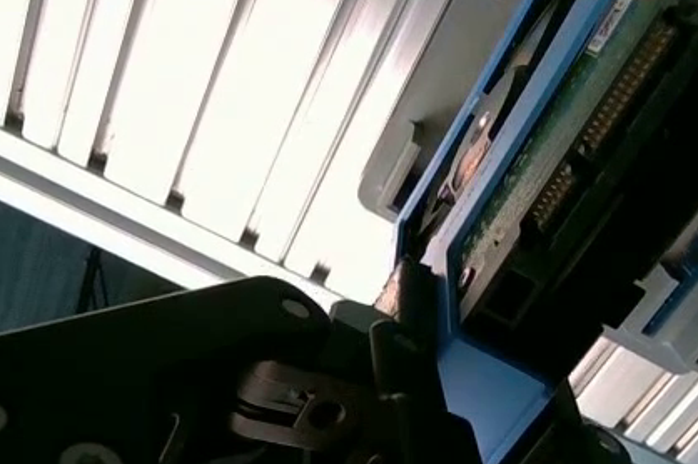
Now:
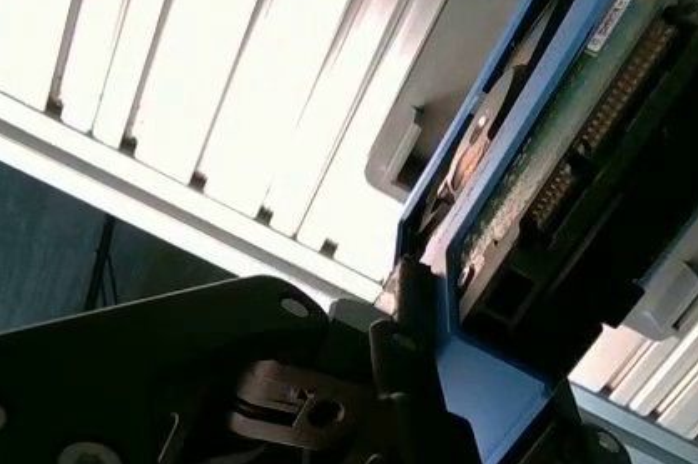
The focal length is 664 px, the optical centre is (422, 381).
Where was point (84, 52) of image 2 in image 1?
[45, 60]
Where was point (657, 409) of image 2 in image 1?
[676, 446]
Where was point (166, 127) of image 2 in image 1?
[138, 142]
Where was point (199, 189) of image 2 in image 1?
[176, 210]
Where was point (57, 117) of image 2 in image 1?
[17, 132]
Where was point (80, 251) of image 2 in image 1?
[72, 260]
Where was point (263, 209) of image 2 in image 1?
[247, 232]
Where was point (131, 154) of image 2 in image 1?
[100, 172]
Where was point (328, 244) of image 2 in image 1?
[318, 269]
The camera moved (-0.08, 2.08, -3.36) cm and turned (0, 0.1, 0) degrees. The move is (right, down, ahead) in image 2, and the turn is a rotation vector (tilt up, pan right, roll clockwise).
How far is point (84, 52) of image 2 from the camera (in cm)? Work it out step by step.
Match in image 1: (45, 60)
Lens distortion: small
Without the rotation = (45, 60) rotated by (0, -0.1, 0) degrees = (43, 60)
Parallax in x = 43 - 84 = -41 px
Pixels from centre = 43 - 422 = -379 px
Depth = (focal length * move right - pixels from centre * move ahead) / parallax = (664 * (-0.08) - (-379) * (-3.36)) / (-41) = (-53.12 - 1273.44) / (-41) = -1326.56 / (-41) = 32.4 cm
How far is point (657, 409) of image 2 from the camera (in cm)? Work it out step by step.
Match in image 1: (676, 446)
Lens distortion: small
Without the rotation = (676, 446) rotated by (0, -0.1, 0) degrees = (675, 446)
Parallax in y = 446 - 409 = 37 px
Pixels from centre = 446 - 381 = 65 px
Depth = (focal length * move down - pixels from centre * move ahead) / parallax = (664 * 2.08 - 65 * (-3.36)) / 37 = (1381.12 - (-218.4)) / 37 = 1599.52 / 37 = 43.2 cm
